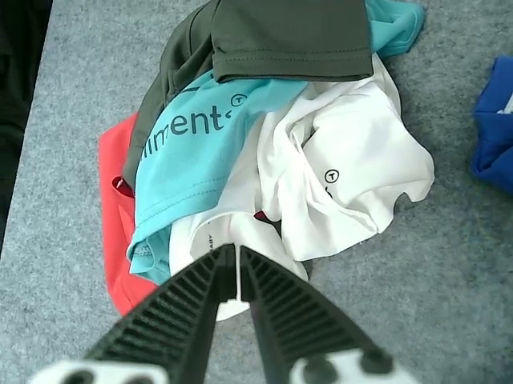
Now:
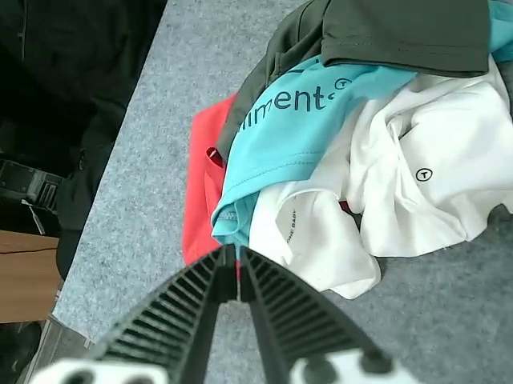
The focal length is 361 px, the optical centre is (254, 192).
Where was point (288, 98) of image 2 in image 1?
[184, 122]
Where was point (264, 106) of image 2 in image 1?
[162, 132]
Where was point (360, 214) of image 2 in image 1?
[279, 221]
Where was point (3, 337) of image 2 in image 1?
out of view
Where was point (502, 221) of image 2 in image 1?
[407, 208]
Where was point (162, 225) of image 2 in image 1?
[84, 258]
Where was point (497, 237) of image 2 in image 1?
[404, 224]
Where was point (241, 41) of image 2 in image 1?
[138, 51]
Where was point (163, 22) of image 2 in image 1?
[50, 35]
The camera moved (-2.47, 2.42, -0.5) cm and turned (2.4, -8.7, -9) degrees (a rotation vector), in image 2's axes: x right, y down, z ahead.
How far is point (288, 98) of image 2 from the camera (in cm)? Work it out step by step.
Match in image 1: (184, 122)
Lens distortion: small
Corrected for the turn = (184, 122) rotated by (-2.4, 8.7, 9) degrees = (250, 133)
Parallax in x = 250 - 288 = -38 px
Pixels from centre = 250 - 254 = -4 px
Depth = (focal length * move right - pixels from centre * move ahead) / parallax = (361 * (-2.47) - (-4) * (-0.5)) / (-38) = (-891.67 - 2) / (-38) = -893.67 / (-38) = 23.5 cm
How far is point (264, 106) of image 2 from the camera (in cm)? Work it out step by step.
Match in image 1: (162, 132)
Lens distortion: small
Corrected for the turn = (162, 132) rotated by (-2.4, 8.7, 9) degrees = (228, 140)
Parallax in x = 228 - 264 = -36 px
Pixels from centre = 228 - 254 = -26 px
Depth = (focal length * move right - pixels from centre * move ahead) / parallax = (361 * (-2.47) - (-26) * (-0.5)) / (-36) = (-891.67 - 13) / (-36) = -904.67 / (-36) = 25.1 cm
